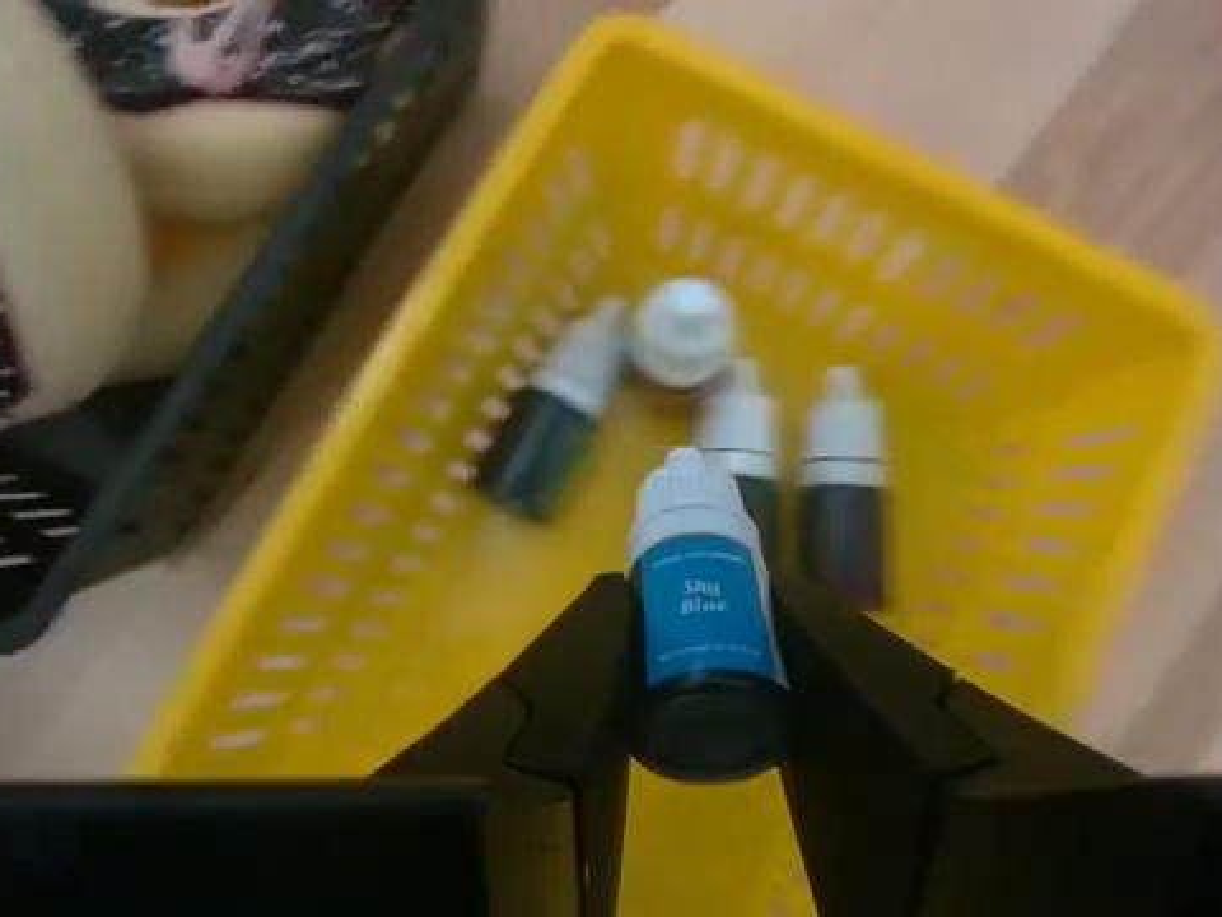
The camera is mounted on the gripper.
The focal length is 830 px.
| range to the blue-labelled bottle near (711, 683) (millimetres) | 88 |
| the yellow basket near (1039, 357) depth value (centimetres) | 15.7 |
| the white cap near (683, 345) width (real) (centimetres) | 1.9 |
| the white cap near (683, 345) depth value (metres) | 0.159 |
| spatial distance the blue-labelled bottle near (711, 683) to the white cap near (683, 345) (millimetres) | 85 |
